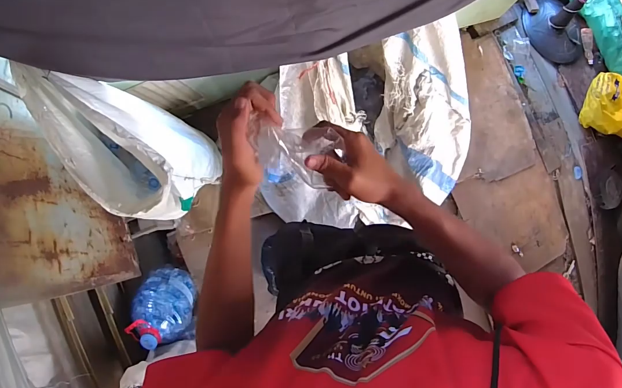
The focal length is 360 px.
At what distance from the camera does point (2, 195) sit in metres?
0.69

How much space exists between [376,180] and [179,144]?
78.7cm

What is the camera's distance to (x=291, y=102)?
965mm

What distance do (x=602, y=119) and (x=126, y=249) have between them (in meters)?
2.22

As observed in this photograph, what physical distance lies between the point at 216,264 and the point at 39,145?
930 millimetres

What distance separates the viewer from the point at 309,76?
0.87 metres

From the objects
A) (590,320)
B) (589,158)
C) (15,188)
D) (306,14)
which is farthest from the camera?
(589,158)

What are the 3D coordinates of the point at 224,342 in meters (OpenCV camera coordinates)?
(-0.106, 0.193, 0.416)

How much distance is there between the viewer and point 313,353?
332 mm

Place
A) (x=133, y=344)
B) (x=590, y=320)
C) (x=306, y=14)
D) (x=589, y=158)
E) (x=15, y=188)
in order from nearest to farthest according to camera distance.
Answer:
(x=590, y=320) → (x=306, y=14) → (x=15, y=188) → (x=133, y=344) → (x=589, y=158)

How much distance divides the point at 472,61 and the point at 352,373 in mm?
1527

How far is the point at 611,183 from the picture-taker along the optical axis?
1.32 metres

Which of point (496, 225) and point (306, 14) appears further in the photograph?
point (496, 225)

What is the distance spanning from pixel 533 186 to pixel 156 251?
2.09m

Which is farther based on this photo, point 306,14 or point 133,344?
point 133,344

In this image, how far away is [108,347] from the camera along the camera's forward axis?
3.658 feet

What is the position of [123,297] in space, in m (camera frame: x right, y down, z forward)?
(-0.741, 0.452, 1.262)

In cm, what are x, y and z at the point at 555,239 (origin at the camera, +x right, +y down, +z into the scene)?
(112.3, 26.7, 136.3)

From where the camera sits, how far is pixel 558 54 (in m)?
1.35

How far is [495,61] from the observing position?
1.41 m

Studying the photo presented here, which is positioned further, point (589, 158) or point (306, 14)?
point (589, 158)

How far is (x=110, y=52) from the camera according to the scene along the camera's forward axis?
0.53 meters

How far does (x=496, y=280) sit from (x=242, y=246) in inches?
12.83
